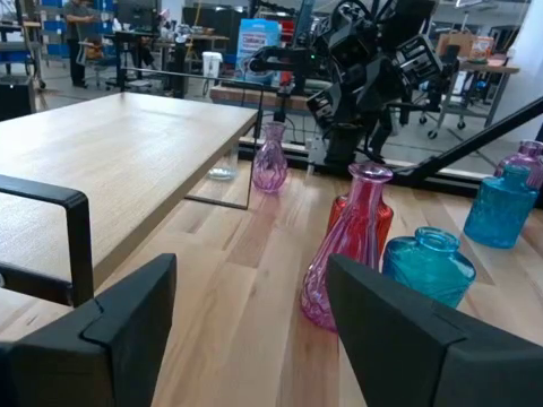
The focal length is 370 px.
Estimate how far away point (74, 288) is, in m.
0.137
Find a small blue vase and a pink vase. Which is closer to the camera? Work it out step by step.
Small blue vase: at (503, 205), depth ≈ 49.0 cm
Pink vase: at (352, 241), depth ≈ 29.9 cm
Comparison: 29.9 < 49.0
Answer: pink vase
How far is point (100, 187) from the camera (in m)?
0.217
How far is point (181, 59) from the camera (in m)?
4.898
